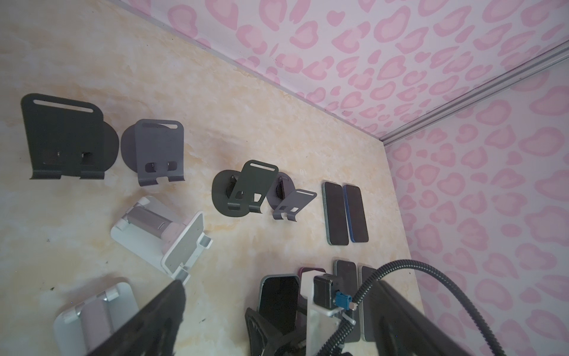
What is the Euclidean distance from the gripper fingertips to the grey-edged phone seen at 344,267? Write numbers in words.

Forty-two centimetres.

